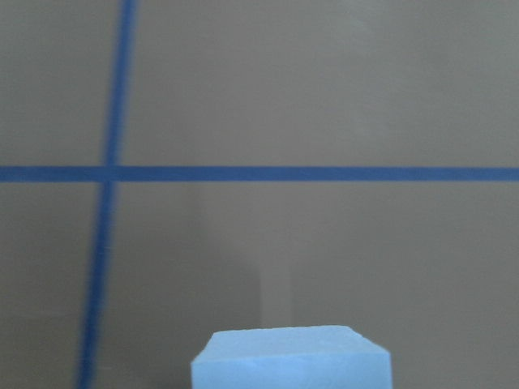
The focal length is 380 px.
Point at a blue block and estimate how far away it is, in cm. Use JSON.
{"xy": [325, 356], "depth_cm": 12.2}
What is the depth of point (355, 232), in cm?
24.1
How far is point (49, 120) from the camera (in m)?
0.235
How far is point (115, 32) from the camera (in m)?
0.253
